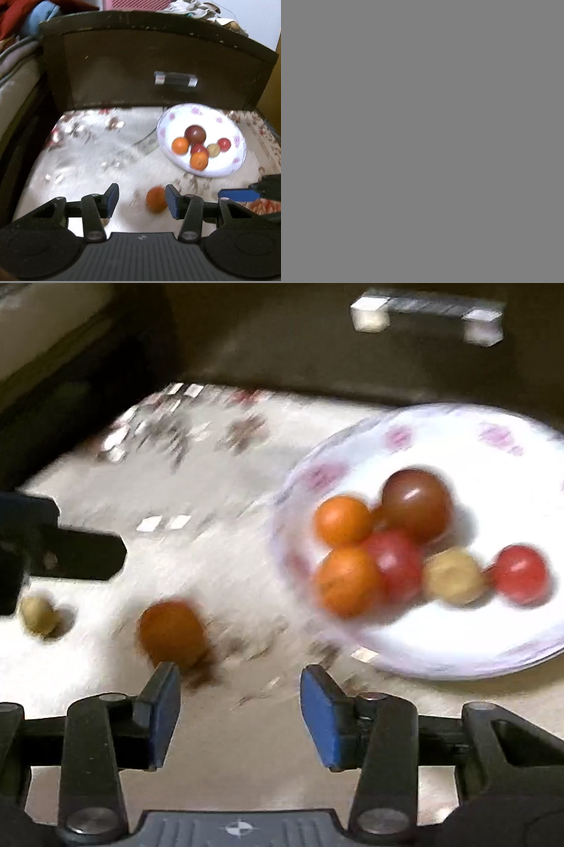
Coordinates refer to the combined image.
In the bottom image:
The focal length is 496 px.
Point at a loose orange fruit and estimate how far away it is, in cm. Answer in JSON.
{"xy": [171, 631], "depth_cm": 22.9}
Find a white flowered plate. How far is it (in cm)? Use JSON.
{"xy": [543, 624], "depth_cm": 18.8}
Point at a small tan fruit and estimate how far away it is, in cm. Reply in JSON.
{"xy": [41, 613], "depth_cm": 26.5}
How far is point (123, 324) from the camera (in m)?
0.44
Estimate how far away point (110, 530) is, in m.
0.33
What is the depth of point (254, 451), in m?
0.35
